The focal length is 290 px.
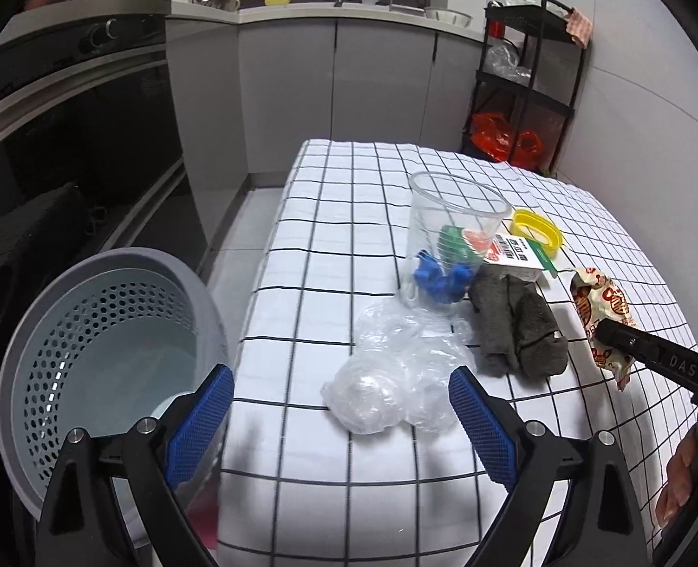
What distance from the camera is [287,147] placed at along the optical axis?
3.439ft

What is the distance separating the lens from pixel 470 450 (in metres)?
0.143

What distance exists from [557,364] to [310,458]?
0.558 feet

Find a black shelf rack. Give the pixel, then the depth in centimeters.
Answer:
[527,81], 53.8 centimeters

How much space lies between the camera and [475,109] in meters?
0.881

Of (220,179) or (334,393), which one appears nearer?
(334,393)

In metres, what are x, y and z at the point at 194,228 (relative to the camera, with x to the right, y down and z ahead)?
(-0.416, -0.150, 0.676)

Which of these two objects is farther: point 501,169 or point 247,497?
point 501,169

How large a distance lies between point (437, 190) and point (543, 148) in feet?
2.722

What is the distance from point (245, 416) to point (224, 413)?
0.220 feet

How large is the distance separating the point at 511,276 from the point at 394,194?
182mm

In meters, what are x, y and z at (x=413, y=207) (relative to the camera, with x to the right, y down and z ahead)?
(0.042, -0.049, 0.175)

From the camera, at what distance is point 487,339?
0.166 metres

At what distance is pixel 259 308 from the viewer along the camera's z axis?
0.210 metres

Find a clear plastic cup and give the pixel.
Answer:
(448,238)

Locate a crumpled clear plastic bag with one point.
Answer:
(388, 373)

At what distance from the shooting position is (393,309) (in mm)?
218

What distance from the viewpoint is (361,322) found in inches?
8.17

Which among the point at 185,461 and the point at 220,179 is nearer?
the point at 185,461

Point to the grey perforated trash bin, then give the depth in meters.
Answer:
(105, 331), 0.240 meters

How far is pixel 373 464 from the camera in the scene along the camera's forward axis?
5.43 inches
